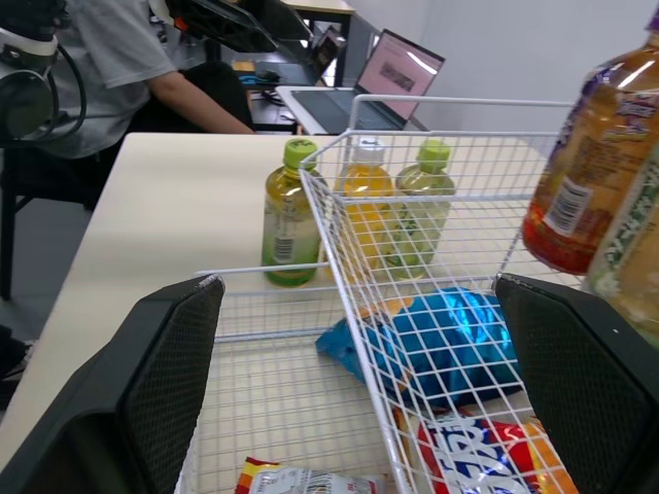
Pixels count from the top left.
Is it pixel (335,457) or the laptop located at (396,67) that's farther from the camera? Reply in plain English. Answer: Between pixel (335,457) and the laptop located at (396,67), the more distant from the lens is the laptop located at (396,67).
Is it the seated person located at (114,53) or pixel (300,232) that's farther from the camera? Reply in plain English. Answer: Between the seated person located at (114,53) and pixel (300,232), the more distant from the lens is the seated person located at (114,53).
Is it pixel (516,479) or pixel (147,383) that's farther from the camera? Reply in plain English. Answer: Between pixel (516,479) and pixel (147,383), the more distant from the lens is pixel (516,479).
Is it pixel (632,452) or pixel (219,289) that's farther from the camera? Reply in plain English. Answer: Between pixel (632,452) and pixel (219,289), the more distant from the lens is pixel (219,289).
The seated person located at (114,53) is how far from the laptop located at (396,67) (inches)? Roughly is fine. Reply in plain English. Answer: The distance of the laptop located at (396,67) from the seated person located at (114,53) is about 28in.
